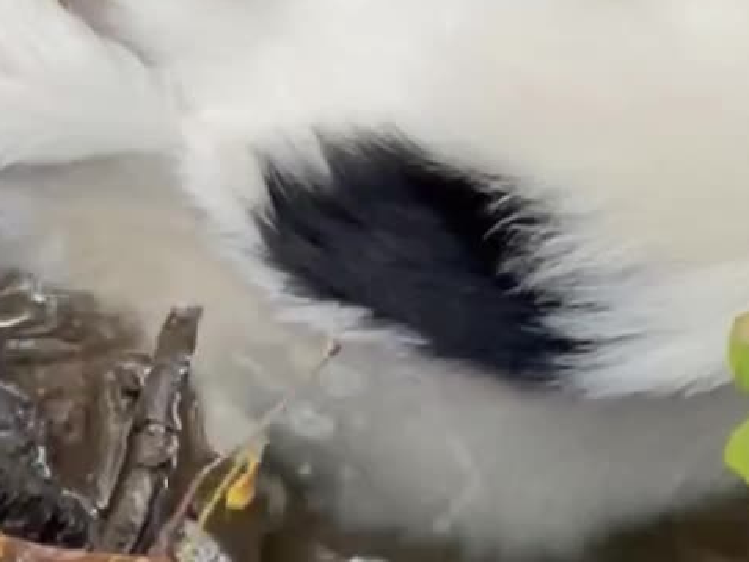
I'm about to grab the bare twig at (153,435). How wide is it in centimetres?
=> 2.1
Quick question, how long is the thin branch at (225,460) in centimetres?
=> 10.3
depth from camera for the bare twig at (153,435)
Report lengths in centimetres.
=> 120.4
